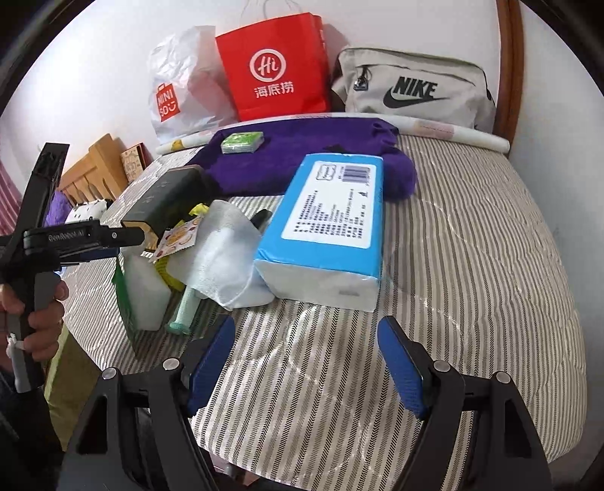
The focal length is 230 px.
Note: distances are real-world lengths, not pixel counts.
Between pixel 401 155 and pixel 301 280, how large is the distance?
0.686ft

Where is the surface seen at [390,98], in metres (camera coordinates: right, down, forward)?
(0.167, -0.315, 0.361)

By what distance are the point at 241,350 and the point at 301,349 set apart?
5.1 centimetres

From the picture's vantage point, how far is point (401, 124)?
0.37m

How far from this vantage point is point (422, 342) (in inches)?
6.30

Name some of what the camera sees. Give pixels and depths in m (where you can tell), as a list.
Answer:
- white cloth [223,253]: 0.176 m
- blue tissue pack [332,219]: 0.172 m
- white Miniso bag [181,91]: 0.390 m
- red paper bag [276,76]: 0.399 m
- purple towel [302,151]
- small green pack [242,142]: 0.388 m

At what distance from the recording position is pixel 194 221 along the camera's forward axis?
225mm

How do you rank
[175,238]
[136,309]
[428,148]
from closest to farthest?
[136,309] → [175,238] → [428,148]

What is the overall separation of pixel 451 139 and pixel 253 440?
21.46 inches

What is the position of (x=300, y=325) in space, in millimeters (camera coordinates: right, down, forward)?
(-5, 56, 187)

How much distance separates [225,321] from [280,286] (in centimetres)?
8.2

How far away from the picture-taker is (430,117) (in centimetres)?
35.3

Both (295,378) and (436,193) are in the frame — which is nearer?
(295,378)

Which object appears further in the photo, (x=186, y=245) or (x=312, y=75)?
(x=312, y=75)

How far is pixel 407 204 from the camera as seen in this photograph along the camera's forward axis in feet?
0.85

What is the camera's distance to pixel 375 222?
166mm

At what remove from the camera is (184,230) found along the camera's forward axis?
8.64 inches

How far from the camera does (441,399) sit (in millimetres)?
54
